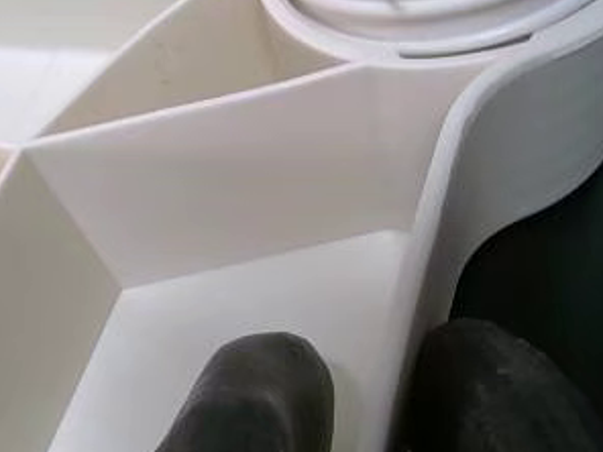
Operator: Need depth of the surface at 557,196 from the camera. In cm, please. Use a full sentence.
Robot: The camera is separated from the surface at 557,196 by 13.9cm.
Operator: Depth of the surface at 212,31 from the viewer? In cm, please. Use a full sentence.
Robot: In camera coordinates, the surface at 212,31 has a depth of 15.3cm.
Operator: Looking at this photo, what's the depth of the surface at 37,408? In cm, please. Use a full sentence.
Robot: From where the picture was taken, the surface at 37,408 is about 13.5cm away.
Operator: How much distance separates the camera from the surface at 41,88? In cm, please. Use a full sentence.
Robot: Judging by eye, the surface at 41,88 is 18.8cm from the camera.
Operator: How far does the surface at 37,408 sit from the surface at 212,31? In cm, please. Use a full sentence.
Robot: The real-world distance between the surface at 212,31 and the surface at 37,408 is approximately 7.2cm.
